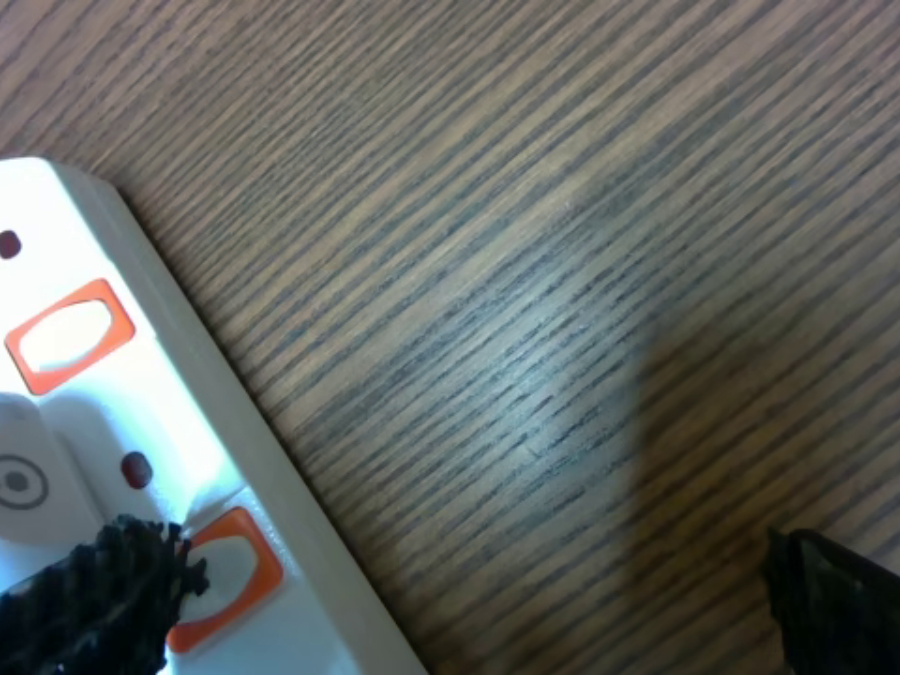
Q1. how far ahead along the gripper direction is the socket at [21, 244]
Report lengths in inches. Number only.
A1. 1.8

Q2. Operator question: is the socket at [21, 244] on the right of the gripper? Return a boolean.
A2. False

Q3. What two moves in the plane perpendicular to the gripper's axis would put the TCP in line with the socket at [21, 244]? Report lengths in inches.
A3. left 3.6, then up 1.5

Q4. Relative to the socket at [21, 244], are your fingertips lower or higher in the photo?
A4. Lower

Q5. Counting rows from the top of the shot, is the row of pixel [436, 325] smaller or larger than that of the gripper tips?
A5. Smaller

